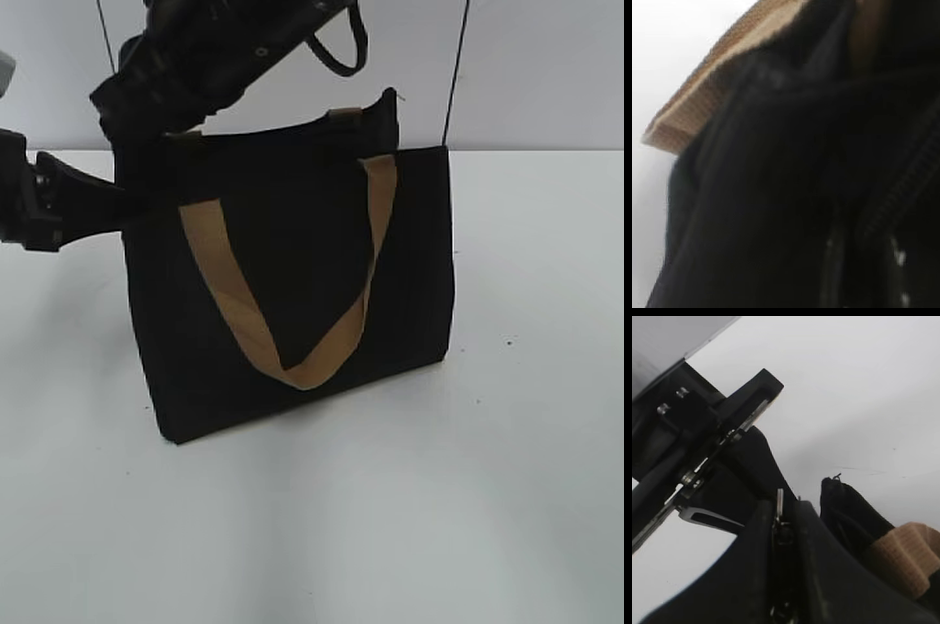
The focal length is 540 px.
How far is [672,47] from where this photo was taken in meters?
0.328

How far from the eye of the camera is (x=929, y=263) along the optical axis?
0.091 meters

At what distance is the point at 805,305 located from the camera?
0.080m

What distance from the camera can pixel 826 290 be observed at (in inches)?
3.30

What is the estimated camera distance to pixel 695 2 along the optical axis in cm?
35.1

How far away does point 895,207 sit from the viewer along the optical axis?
98 millimetres

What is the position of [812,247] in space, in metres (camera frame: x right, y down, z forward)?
(0.005, 0.016, 0.097)

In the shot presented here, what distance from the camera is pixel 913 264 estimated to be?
0.090m

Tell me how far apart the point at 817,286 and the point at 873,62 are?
1.59 inches

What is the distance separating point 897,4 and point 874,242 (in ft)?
0.144

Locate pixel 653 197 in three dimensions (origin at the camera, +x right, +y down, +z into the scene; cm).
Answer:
(-6.3, 2.1, 27.4)

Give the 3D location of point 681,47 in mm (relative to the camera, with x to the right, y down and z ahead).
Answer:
(-62, -64, 328)

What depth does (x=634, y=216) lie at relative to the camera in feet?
0.881

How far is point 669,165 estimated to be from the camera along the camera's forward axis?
284mm

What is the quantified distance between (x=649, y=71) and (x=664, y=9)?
5.3cm
